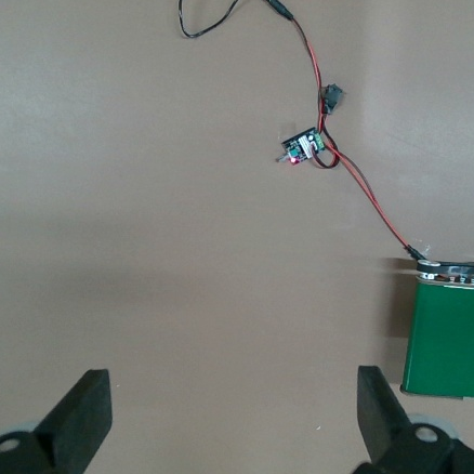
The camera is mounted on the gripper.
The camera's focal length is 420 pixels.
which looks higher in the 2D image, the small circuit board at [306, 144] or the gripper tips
the small circuit board at [306, 144]
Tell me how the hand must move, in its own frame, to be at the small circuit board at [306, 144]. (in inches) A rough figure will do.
3 to the right, 5 up, 16 forward
